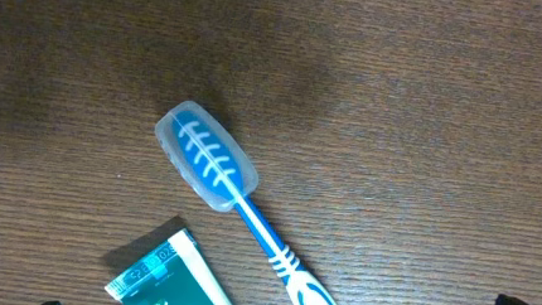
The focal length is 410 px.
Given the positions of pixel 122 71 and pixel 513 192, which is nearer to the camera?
pixel 122 71

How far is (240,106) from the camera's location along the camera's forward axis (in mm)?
149

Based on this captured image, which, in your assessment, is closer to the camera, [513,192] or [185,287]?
[185,287]

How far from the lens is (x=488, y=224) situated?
16.4 centimetres

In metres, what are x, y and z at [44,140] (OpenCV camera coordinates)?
(-0.080, -0.004, 0.142)

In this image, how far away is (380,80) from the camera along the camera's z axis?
0.154 metres

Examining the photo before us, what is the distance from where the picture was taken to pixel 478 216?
0.163m

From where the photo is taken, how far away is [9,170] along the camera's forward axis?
0.142 metres

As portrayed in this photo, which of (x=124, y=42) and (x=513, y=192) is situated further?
(x=513, y=192)

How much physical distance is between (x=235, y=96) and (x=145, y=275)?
0.235 ft

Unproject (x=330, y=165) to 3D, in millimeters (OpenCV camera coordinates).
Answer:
(22, 5, 154)

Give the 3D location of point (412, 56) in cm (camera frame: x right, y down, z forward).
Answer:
(5.3, -3.6, 15.5)

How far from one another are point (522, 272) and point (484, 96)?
0.247 ft

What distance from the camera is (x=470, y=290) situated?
16.5cm

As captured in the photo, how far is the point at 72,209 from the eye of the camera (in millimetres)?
145

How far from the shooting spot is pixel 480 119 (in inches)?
6.28

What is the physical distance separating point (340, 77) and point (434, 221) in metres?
0.067

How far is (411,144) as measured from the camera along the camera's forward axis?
0.515 ft

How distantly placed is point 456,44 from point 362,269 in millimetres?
93

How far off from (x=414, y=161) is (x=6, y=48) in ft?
0.496

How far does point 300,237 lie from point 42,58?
112 millimetres
